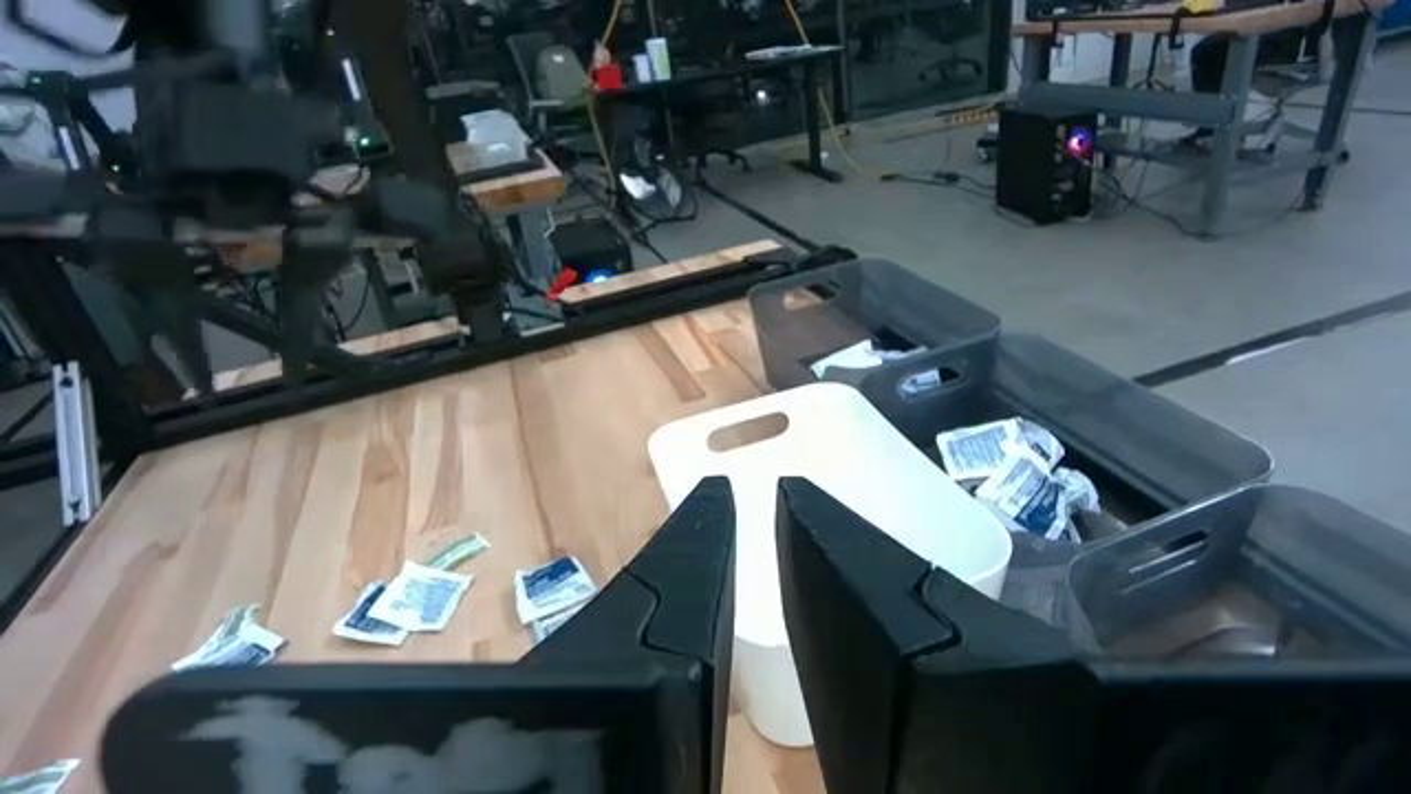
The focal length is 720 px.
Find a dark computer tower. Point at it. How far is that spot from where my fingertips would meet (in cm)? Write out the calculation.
Where the fingertips would meet: pixel (772, 518), depth ≈ 10.9 cm
Dark computer tower: pixel (1046, 135), depth ≈ 301.2 cm
Ahead = object depth - fingertip depth = 301.2 - 10.9 = 290.3 cm
Right of the fingertips ≈ 144.6 cm
Down from the fingertips ≈ -112.3 cm
Distance = √(ahead² + right² + down²) = √(290.3² + 144.6² + (-112.3)²) = 343.2 cm
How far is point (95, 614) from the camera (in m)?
0.49
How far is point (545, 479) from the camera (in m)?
0.56
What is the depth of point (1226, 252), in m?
2.65
